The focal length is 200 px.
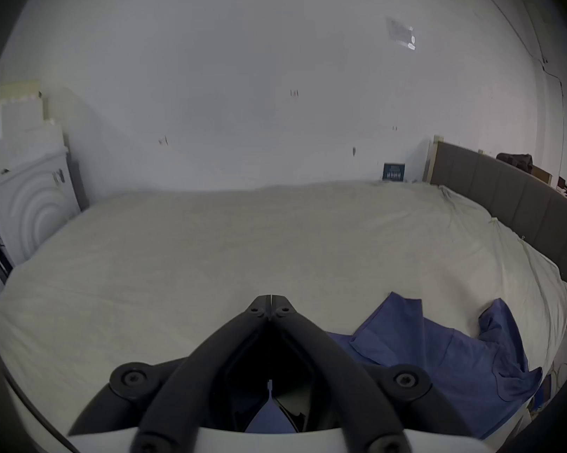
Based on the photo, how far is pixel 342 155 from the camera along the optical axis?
99.1 cm

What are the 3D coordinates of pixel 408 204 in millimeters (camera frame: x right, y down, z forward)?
(550, -85, 765)

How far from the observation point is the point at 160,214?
0.66 metres

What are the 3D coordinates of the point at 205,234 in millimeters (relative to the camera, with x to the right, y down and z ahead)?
(-232, 25, 562)

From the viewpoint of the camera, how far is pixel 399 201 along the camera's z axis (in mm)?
800

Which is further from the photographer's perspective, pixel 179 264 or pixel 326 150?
pixel 326 150

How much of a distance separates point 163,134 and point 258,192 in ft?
1.83

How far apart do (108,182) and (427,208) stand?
5.352ft

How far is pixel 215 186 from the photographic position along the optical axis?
953mm

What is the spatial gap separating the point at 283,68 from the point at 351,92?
368 mm

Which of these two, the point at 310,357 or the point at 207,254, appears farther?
the point at 207,254

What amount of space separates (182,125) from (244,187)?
446 millimetres

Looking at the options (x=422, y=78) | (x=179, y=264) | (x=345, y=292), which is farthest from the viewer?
(x=422, y=78)

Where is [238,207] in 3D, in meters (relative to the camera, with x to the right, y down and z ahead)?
(-0.168, -0.070, 0.731)

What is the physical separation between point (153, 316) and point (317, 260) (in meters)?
0.38

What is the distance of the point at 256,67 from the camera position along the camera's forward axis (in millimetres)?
702

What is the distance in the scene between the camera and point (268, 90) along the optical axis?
30.26 inches

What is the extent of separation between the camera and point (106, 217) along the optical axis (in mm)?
604

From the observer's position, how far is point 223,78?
701 millimetres

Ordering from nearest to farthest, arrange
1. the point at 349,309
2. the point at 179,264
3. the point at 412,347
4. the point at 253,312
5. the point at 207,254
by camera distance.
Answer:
the point at 253,312
the point at 412,347
the point at 349,309
the point at 179,264
the point at 207,254

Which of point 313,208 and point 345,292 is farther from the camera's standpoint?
point 313,208

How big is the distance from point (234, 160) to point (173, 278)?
678 mm

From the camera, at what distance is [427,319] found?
0.31 m
